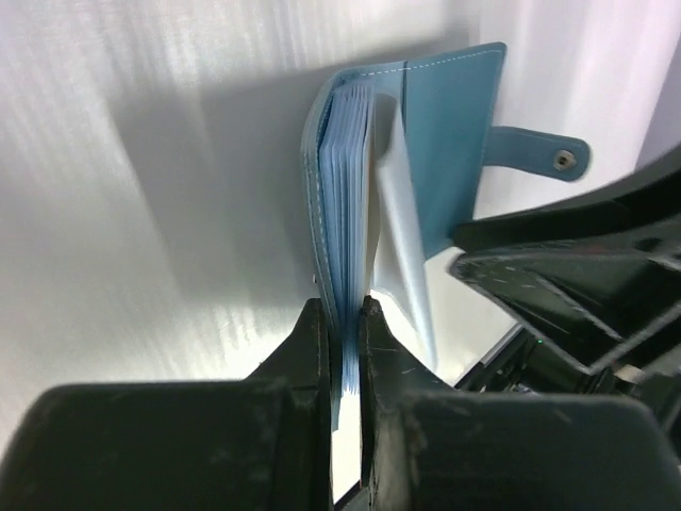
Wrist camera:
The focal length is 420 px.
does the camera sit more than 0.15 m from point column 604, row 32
Yes
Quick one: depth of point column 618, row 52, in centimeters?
That's 32 cm.
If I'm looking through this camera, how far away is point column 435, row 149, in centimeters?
I'd estimate 19 cm.
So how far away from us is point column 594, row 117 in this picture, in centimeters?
Its depth is about 34 cm.
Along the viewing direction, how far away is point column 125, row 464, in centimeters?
About 3 cm.
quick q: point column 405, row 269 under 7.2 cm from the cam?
No
